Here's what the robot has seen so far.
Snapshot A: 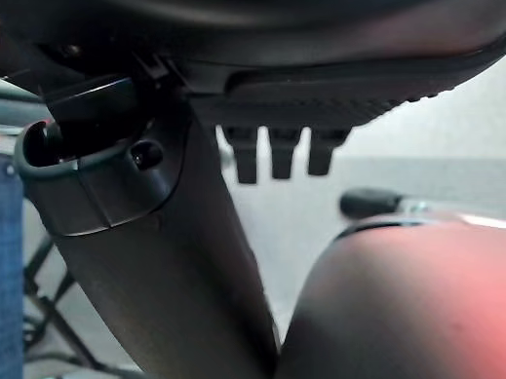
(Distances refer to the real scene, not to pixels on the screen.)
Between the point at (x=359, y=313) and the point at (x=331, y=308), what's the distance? 0.7 centimeters
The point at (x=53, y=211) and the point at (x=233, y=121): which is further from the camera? the point at (x=233, y=121)
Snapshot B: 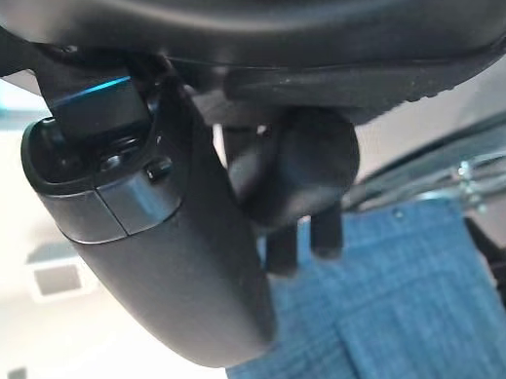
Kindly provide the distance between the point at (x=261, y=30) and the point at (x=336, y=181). 4.4 centimeters
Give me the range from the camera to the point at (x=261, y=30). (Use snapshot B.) 4.3 centimeters
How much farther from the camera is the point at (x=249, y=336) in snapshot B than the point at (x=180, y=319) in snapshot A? 2.1 centimeters
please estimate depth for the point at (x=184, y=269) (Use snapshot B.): 6.3 centimeters
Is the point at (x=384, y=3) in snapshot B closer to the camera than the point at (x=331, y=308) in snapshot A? yes
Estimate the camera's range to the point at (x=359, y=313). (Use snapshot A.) 6.3 centimeters
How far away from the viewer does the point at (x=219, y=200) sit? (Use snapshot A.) 6.2 centimeters
